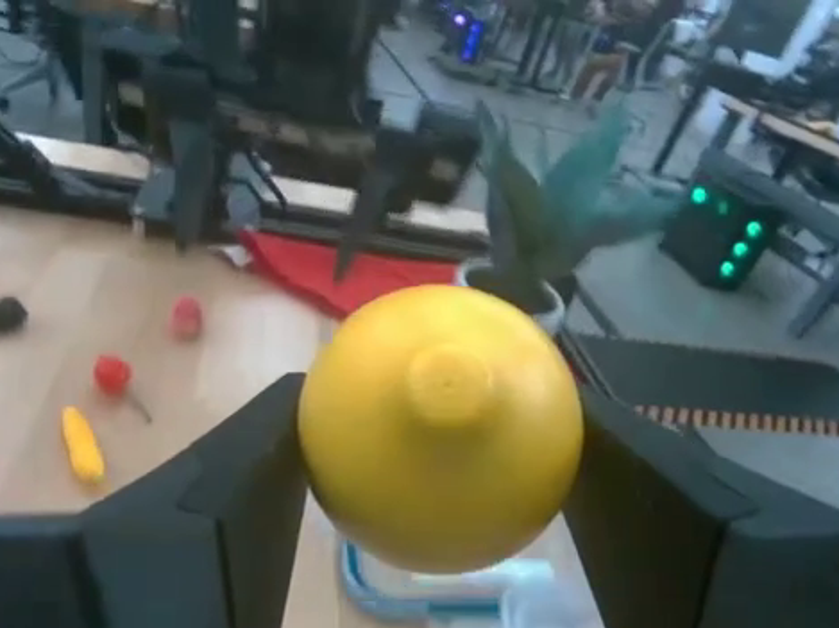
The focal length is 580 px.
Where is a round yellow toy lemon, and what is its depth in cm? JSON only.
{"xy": [440, 410], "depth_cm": 7.6}
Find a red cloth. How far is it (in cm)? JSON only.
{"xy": [294, 262], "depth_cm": 58.2}
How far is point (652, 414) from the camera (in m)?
1.948
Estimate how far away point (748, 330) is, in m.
2.686
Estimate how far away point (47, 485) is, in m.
0.334
